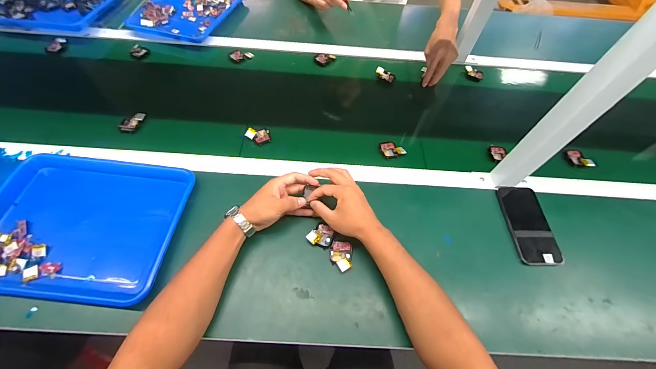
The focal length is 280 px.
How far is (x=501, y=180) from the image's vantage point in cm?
55.3

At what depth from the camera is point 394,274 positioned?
417 mm

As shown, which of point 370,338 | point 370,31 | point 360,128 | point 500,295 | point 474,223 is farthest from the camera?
point 360,128

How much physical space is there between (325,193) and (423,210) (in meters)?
0.209

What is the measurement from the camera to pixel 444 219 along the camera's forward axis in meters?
0.535

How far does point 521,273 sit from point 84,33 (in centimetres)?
117.9

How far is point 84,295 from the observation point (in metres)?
0.426

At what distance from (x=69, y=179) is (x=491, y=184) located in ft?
2.720

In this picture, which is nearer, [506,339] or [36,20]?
[506,339]

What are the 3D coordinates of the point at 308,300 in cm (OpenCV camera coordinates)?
(-3.3, 18.8, 44.7)

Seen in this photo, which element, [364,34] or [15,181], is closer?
[15,181]

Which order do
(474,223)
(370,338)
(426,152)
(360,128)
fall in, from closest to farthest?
(370,338), (474,223), (426,152), (360,128)

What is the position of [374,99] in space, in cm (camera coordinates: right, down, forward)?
(20.9, -38.2, 123.9)

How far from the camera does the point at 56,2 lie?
31.11 inches

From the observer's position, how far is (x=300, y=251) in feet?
1.606

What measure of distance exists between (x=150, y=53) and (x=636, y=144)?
1960 millimetres

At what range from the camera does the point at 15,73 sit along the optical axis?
784 millimetres

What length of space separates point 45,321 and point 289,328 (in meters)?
0.362

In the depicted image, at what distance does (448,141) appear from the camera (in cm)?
69.8

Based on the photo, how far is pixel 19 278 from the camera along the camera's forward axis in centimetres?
43.2

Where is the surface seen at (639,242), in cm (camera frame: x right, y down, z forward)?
(60.0, 11.1, 53.0)
